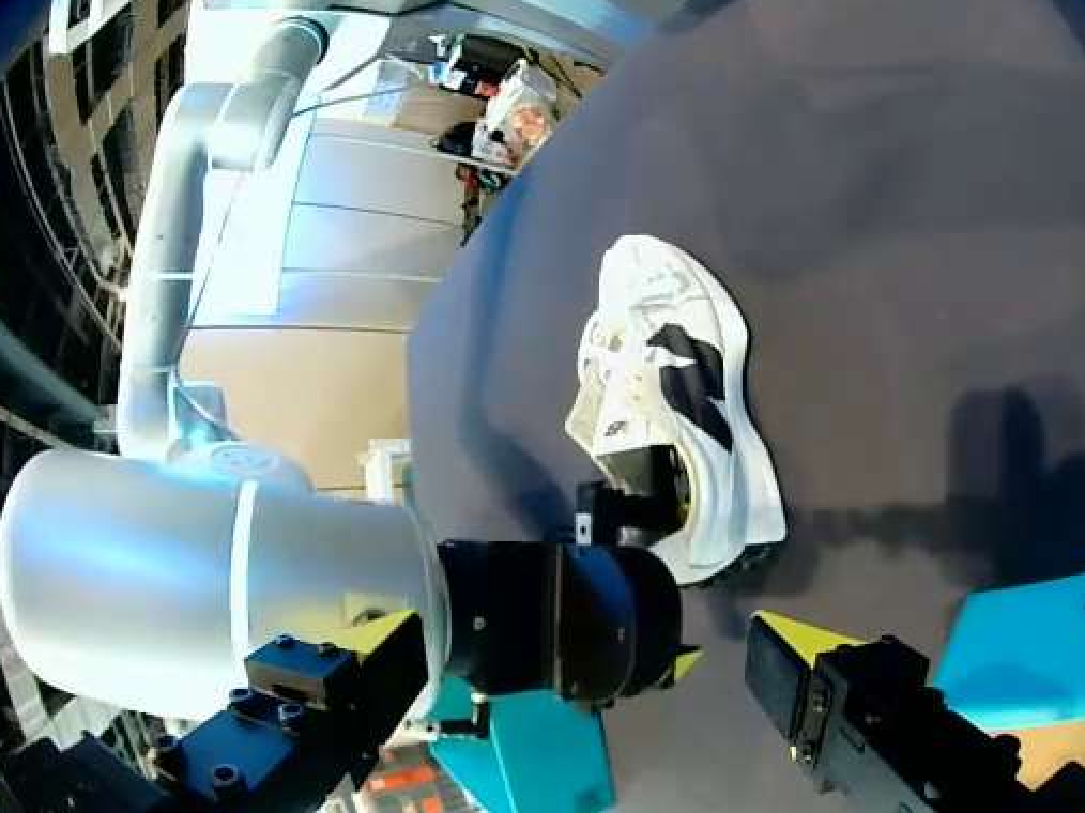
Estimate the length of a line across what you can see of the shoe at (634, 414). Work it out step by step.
Real size ≈ 13.1 cm
Edge pixels: (568, 428), (742, 393)
Size in the image = √((742 − 568)² + (428 − 393)²) = 177 px
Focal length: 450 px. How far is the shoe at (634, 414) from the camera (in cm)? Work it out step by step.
Depth = focal length × real size / size in the image = 450 × 13.1 / 177 = 33.3 cm
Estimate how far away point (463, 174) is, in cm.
251.7
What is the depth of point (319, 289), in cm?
194.8
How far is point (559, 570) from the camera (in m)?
0.192
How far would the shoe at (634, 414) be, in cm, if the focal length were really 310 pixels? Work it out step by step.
Depth = focal length × real size / size in the image = 310 × 13.1 / 177 = 22.9 cm
